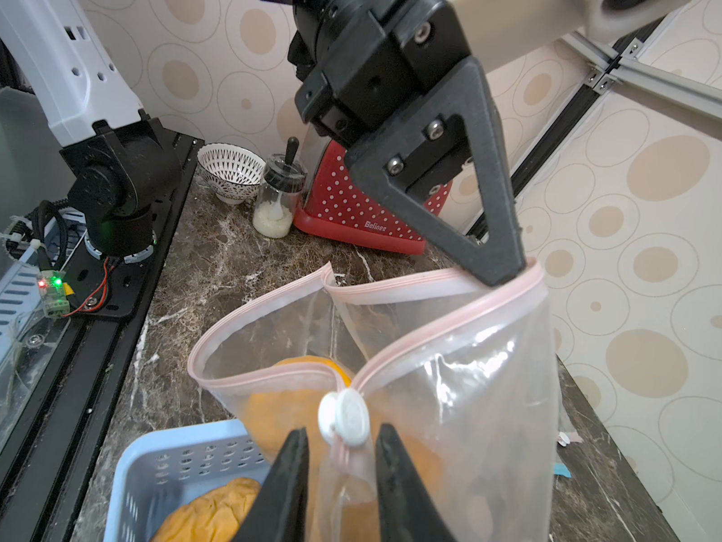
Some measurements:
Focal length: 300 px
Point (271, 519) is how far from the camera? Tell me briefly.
Its depth is about 60 mm.
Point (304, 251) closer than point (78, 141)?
No
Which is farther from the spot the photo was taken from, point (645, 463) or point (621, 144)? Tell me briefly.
That's point (621, 144).
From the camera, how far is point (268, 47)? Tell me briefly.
That's 507 mm.
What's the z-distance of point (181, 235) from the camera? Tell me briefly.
Close to 410 mm.
